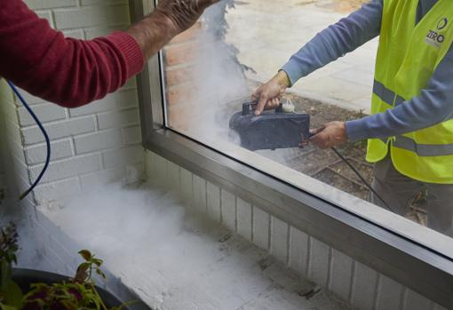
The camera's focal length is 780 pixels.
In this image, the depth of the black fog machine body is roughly 9.2ft.
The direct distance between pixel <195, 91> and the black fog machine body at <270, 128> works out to 1.8ft.
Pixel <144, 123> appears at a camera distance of 10.8ft.
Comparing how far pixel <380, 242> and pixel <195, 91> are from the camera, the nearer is pixel <380, 242>.
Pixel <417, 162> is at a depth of 8.6ft.
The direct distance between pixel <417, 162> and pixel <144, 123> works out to 4.0ft.
